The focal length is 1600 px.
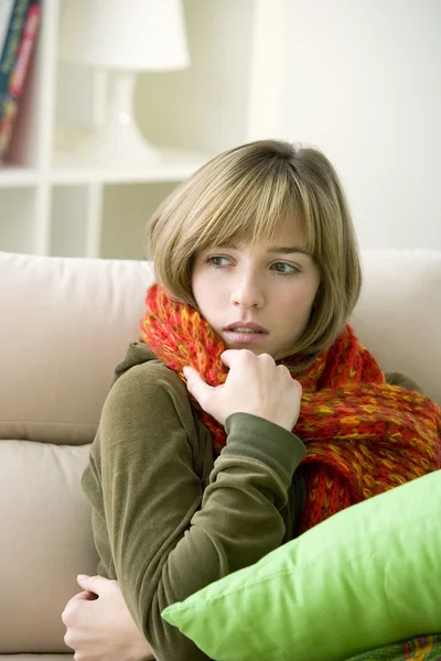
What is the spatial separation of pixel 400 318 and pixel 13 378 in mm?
653

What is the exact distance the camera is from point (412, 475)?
2.15 meters

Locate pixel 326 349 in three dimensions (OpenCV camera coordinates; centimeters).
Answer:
(15, 3, 230)

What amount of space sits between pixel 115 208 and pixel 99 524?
120 inches

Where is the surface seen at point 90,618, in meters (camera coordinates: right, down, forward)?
(-0.16, 0.36, 2.00)

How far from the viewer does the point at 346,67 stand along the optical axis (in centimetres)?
447

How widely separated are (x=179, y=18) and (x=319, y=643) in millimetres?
3136

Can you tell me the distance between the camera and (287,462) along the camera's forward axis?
1.86 m

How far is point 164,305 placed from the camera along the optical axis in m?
2.19

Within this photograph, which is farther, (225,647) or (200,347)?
(200,347)

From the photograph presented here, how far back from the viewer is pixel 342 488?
6.79ft

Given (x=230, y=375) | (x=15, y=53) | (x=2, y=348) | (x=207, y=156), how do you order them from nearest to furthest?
(x=230, y=375), (x=2, y=348), (x=15, y=53), (x=207, y=156)

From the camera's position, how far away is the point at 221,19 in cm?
499

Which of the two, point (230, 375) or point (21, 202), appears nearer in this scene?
point (230, 375)

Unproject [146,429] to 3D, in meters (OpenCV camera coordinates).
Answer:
(-0.09, 0.12, 1.91)

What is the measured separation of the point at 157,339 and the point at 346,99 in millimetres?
2495

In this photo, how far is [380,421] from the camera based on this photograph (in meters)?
2.13

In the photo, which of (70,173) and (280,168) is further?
(70,173)

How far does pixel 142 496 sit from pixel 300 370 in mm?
454

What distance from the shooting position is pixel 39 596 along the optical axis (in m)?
2.21

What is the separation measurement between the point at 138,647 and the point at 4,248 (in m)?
2.66

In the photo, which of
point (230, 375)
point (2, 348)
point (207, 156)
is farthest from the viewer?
point (207, 156)

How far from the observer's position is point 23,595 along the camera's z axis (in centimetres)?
220
